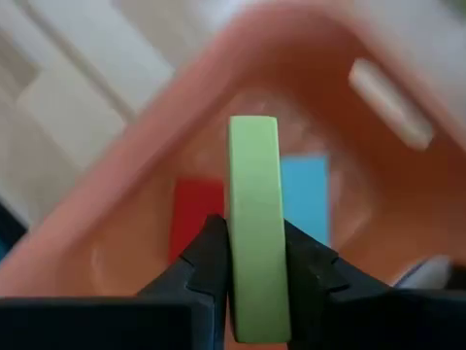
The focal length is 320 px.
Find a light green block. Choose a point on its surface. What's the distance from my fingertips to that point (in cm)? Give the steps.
Where the fingertips would meet: pixel (249, 231), depth: about 10.9 cm
Light green block: pixel (256, 208), depth: about 8.9 cm
Forward = object depth - fingertip depth = 8.9 - 10.9 = -2.0 cm
Right of the fingertips: about 0.0 cm
Down from the fingertips: about -1.0 cm
Straight-line distance = sqrt(forward^2 + right^2 + down^2) = sqrt((-2.0)^2 + 0.0^2 + (-1.0)^2) = 2.2 cm
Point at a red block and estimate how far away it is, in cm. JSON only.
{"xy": [198, 192], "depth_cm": 19.2}
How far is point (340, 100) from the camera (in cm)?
17.2
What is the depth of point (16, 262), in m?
0.128
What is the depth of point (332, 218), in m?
0.202
